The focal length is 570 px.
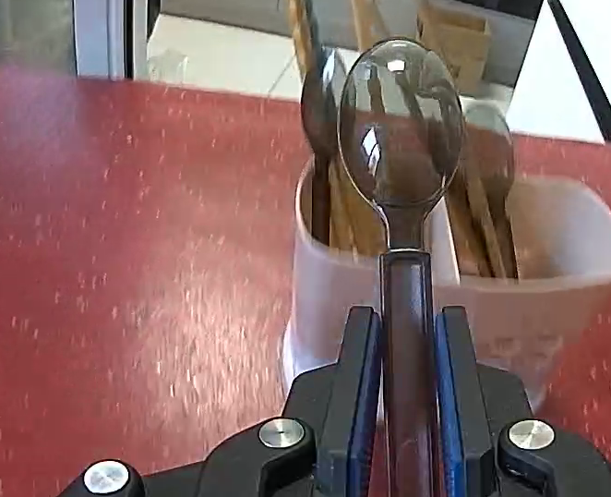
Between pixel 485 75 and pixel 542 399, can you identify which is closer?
pixel 542 399

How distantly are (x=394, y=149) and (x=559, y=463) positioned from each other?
0.083 meters

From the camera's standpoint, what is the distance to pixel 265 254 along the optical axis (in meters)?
0.409

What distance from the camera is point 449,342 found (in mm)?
105

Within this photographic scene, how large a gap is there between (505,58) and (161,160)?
1721mm

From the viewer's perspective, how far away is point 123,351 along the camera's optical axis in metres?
0.334

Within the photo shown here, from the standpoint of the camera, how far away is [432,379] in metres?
0.116

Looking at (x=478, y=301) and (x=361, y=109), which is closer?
(x=361, y=109)

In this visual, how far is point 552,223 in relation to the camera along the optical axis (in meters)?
0.289

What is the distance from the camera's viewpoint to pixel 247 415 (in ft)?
1.027

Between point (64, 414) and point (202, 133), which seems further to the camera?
point (202, 133)

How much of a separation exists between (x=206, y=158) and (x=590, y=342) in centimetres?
34.4

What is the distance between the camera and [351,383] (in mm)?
96

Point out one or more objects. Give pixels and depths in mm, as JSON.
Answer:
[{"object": "counter", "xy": [34, 285], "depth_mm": 361}, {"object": "holder", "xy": [574, 258], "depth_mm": 285}]

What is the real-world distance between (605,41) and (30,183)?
33.11 inches

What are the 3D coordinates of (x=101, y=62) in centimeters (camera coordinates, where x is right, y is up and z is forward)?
(-24.1, 20.2, 59.9)

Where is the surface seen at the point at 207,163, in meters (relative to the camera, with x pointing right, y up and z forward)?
(-0.085, 0.071, 0.482)

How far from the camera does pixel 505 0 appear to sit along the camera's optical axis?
1.721m
